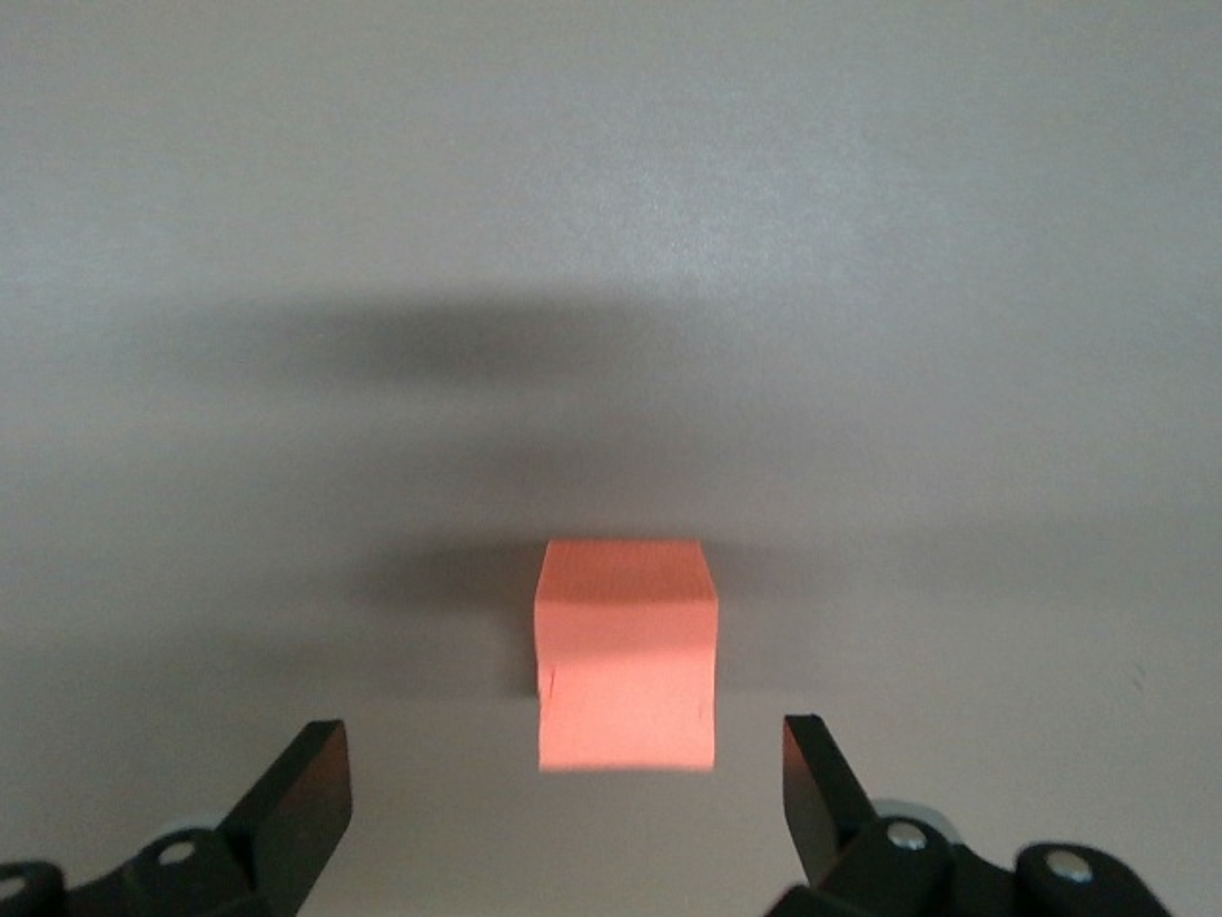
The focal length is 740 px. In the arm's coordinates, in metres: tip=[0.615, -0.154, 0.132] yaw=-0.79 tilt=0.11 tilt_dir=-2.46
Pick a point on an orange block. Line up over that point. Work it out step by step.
Orange block: pixel (625, 610)
Spot straight below the gripper: (582, 595)
Error right in the picture ≈ 0.013 m
Error up in the picture ≈ -0.003 m
Picture right, in the arm's axes = (cos(yaw), sin(yaw)) = (cos(-0.79), sin(-0.79)) = (0.704, -0.710)
Picture up, in the arm's axes = (-sin(yaw), cos(yaw)) = (0.710, 0.704)
Move = error right × picture right + error up × picture up = 0.013 × (0.704, -0.710) + (-0.003) × (0.710, 0.704) = (0.007, -0.011) m
Goal = tip + move = (0.615, -0.154) + (0.007, -0.011) = (0.622, -0.165) m
Distance to move = √(0.007² + (-0.011)²) = 0.013 m
Lined up already (within 0.02 m)? 0.013 < 0.02, so yes
